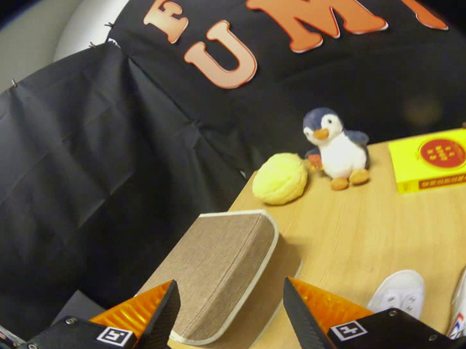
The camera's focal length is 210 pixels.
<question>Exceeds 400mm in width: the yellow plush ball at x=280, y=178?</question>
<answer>Nope.</answer>
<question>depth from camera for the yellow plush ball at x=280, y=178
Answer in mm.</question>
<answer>553mm.</answer>
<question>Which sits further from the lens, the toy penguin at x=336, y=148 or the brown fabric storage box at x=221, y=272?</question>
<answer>The toy penguin.</answer>
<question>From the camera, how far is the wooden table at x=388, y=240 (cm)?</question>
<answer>30.4cm.</answer>
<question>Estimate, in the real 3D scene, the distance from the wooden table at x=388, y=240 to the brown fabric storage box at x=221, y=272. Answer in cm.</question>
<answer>31.2cm.</answer>
